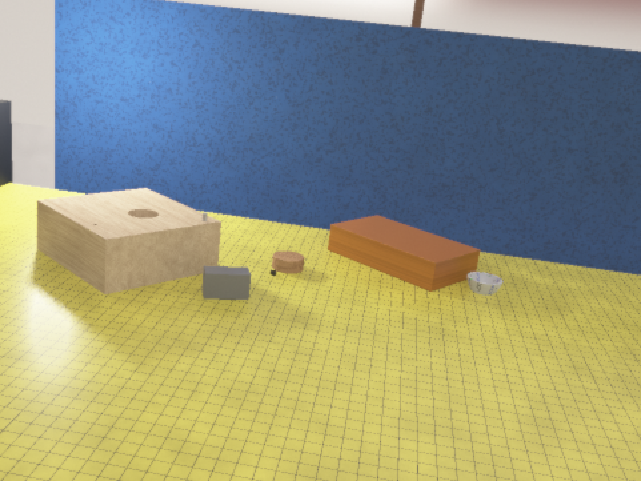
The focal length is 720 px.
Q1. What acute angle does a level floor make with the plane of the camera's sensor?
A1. 72°

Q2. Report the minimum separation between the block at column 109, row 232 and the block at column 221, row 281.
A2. 5 cm

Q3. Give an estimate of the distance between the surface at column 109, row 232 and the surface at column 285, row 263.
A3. 28 cm

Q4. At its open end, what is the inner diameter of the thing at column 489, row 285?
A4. 5 cm

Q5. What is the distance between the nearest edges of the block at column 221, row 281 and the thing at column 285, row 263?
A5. 10 cm

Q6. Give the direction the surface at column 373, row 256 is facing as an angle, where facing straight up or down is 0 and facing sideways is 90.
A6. 90°

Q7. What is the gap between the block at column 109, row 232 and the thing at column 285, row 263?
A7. 9 cm

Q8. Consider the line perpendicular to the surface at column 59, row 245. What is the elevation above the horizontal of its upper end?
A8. 0°

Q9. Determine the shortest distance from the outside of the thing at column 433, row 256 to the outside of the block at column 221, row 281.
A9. 25 cm

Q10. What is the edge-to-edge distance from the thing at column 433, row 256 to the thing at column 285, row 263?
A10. 10 cm

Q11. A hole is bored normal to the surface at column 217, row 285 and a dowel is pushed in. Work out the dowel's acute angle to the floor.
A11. 0°

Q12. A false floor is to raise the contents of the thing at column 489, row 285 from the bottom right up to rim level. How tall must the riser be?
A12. 2 cm

